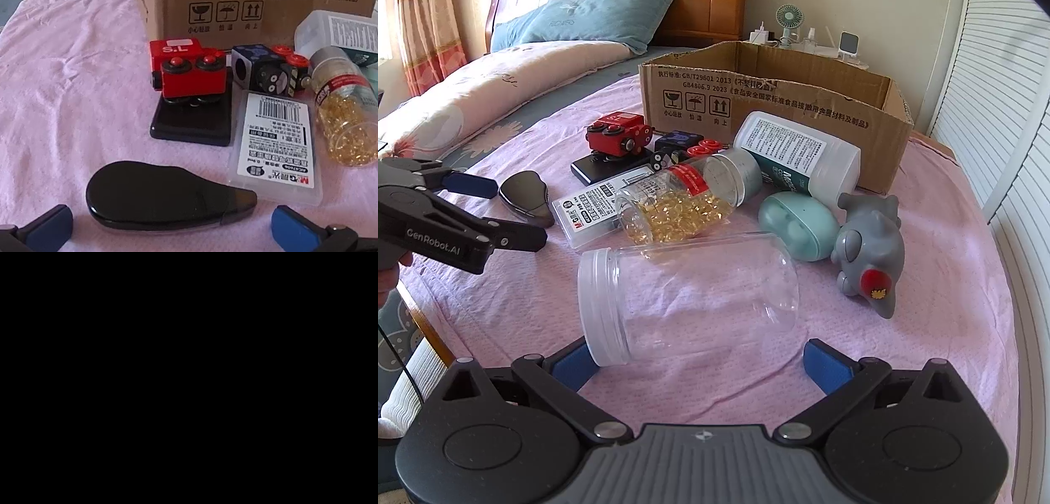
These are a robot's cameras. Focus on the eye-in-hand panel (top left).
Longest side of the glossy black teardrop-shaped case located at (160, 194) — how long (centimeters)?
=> Around 8.5 centimeters long.
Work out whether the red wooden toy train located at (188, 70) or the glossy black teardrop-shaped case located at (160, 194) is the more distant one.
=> I'd go with the red wooden toy train.
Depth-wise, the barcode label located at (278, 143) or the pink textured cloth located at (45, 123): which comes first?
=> I'd say the barcode label.
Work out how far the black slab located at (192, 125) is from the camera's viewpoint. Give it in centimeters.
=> The black slab located at (192, 125) sits about 19.1 centimeters away.
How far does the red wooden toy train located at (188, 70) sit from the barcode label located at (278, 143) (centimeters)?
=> Approximately 7.1 centimeters.
